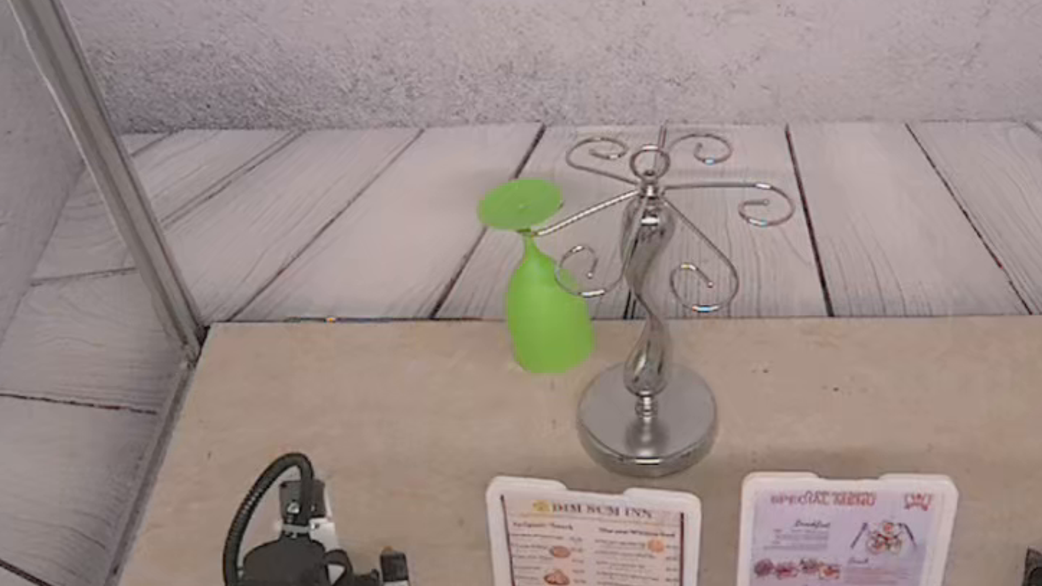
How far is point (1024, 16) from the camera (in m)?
1.00
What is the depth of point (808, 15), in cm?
99.6
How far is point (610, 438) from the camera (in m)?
1.14
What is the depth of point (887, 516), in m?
0.85
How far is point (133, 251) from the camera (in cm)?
114.8
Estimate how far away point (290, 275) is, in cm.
122.6
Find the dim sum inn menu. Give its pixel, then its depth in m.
(592, 583), 0.885 m
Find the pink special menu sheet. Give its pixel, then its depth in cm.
(841, 579), 88.9 cm
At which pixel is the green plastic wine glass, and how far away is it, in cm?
(549, 330), 101.9 cm
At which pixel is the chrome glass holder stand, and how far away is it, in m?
(652, 418), 1.143 m
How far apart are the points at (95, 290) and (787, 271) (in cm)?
72.3
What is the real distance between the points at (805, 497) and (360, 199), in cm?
59.4
